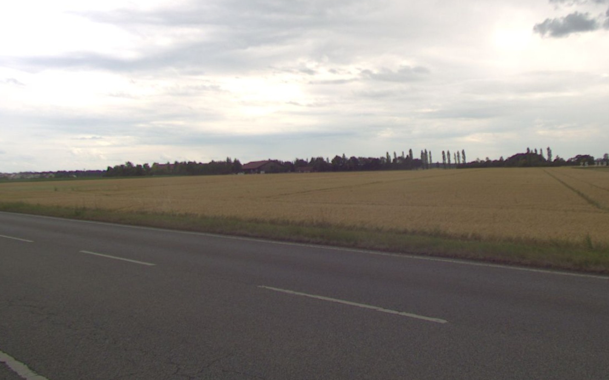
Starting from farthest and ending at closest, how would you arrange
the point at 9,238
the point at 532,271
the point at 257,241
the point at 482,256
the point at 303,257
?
the point at 9,238
the point at 257,241
the point at 303,257
the point at 482,256
the point at 532,271

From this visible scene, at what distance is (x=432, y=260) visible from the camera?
10.00 metres

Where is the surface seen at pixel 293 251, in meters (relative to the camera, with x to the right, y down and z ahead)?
(-0.21, 1.28, 11.69)

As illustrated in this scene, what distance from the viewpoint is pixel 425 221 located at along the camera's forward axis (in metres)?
17.4

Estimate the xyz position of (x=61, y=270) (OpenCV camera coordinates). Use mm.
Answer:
(-4159, 1333, 9644)

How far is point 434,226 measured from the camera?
1584cm

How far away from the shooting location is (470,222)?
16.9 metres

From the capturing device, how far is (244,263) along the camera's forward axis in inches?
387

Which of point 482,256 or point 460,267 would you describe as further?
point 482,256

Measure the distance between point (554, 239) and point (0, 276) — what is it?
1113cm

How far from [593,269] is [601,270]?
0.39 ft

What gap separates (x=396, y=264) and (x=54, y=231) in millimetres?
12589

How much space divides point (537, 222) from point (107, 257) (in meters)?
12.1

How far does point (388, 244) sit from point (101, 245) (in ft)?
22.2

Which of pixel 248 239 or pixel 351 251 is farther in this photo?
pixel 248 239

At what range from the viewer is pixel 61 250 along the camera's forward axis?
1241 cm

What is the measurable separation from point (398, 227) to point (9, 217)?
18886 millimetres

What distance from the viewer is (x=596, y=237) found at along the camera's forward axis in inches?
484

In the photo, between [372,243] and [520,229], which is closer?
[372,243]

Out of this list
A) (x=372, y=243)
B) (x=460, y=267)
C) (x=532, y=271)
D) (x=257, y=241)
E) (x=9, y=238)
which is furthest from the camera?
(x=9, y=238)

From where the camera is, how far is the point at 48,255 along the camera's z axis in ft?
37.8

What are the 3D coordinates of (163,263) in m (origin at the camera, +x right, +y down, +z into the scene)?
(-2.57, 1.30, 10.19)

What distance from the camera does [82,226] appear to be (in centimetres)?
1942
